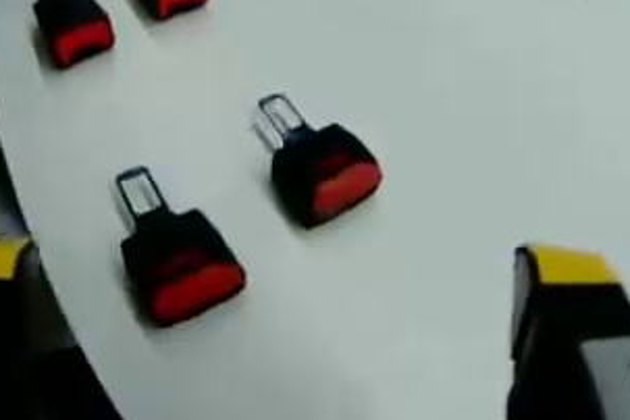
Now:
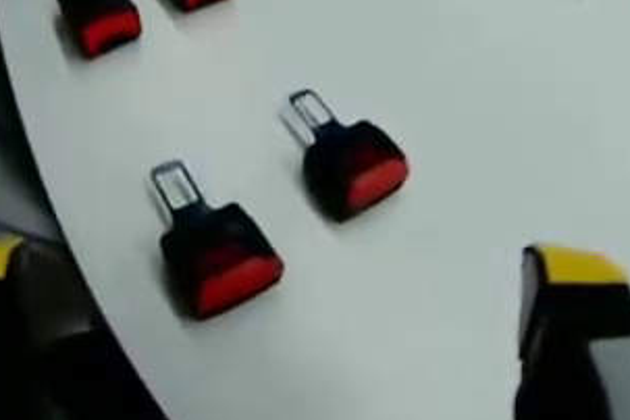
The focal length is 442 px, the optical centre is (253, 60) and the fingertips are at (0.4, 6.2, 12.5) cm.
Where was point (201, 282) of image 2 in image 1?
[160, 290]
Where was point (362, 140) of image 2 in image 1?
[332, 144]
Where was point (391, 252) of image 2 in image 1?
[367, 260]
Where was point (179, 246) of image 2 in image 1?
[140, 252]
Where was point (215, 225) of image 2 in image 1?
[176, 231]
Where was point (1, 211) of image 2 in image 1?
out of view
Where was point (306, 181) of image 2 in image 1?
[274, 187]
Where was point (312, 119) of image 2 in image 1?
[282, 124]
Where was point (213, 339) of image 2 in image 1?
[177, 348]
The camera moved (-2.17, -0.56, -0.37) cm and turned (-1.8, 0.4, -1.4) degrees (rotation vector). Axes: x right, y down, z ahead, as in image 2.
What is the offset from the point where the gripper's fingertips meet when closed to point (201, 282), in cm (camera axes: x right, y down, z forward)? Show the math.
Same point in image 1: (160, 290)
Lens distortion: too large to triangulate
Depth ~ 18.3 cm
Right of the camera ~ -2.4 cm
Down from the camera ~ 10.2 cm
From the fingertips = (right, down, depth) - fingertips = (-2.4, 10.2, 18.3) - (0.4, 6.2, 12.5) = (-2.8, 4.0, 5.8) cm
Between the fingers? no
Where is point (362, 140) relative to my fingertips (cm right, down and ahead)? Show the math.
Same point in image 1: (332, 144)
Lens distortion: too large to triangulate
Depth ~ 24.4 cm
Right of the camera ~ 6.3 cm
Down from the camera ~ 4.6 cm
From the fingertips = (right, down, depth) - fingertips = (6.3, 4.6, 24.4) - (0.4, 6.2, 12.5) = (5.9, -1.6, 11.9) cm
Between the fingers? no
